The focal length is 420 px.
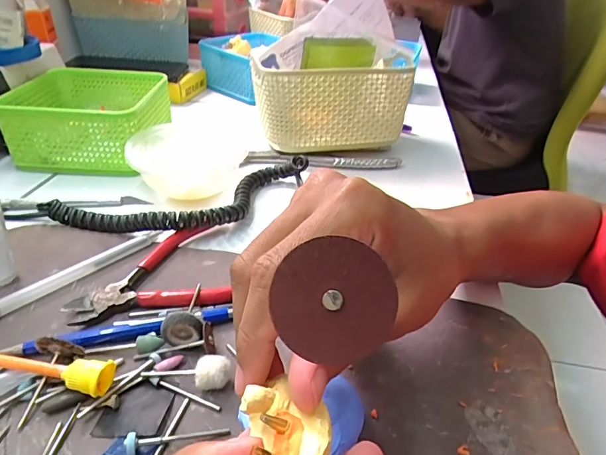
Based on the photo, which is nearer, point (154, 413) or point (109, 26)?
point (154, 413)

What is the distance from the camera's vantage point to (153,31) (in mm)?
626

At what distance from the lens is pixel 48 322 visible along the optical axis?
25.8 centimetres

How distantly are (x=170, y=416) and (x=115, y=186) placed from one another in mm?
255

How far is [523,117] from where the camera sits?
42.47 inches

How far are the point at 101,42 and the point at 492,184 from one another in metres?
1.03

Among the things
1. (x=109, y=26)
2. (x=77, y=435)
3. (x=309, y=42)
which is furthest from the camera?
(x=109, y=26)

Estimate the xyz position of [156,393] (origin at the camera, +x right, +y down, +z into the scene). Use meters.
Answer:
(-0.077, 0.087, 0.221)

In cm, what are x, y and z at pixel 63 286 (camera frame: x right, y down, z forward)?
(-15.9, 3.9, 28.0)

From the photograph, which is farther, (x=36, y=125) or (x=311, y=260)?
(x=36, y=125)

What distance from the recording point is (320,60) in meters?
0.44

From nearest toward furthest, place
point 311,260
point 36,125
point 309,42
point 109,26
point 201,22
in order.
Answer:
point 311,260
point 36,125
point 309,42
point 109,26
point 201,22

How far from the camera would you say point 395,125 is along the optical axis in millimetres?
453

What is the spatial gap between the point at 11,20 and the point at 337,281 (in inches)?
17.59

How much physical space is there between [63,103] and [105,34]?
0.680ft

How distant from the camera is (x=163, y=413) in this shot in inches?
8.36

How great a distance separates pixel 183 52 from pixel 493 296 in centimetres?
61.3

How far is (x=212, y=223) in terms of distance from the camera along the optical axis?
330 millimetres

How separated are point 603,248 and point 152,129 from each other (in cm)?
39.2

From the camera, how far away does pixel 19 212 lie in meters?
0.35

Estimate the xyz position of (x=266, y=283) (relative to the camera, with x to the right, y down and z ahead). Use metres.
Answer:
(-0.013, 0.020, 0.148)

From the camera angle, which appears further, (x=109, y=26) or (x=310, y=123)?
(x=109, y=26)

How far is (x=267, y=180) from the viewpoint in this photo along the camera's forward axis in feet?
1.34
